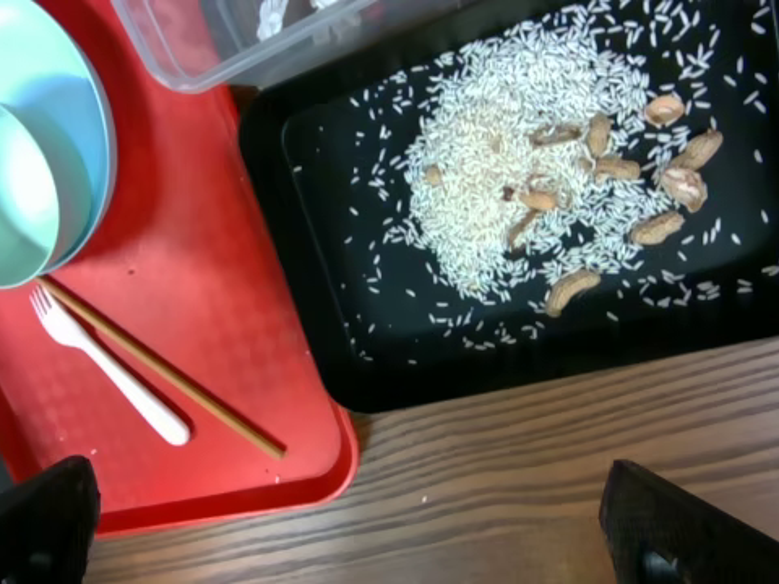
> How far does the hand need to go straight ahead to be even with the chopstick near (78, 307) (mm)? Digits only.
262
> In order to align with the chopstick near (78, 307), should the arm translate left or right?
left
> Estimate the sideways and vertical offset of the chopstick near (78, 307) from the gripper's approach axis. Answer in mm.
left by 194 and down by 95
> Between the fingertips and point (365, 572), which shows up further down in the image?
point (365, 572)
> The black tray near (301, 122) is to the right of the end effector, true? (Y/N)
N
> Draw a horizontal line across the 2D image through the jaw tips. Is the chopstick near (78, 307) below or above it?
above
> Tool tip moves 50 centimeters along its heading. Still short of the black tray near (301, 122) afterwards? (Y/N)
N
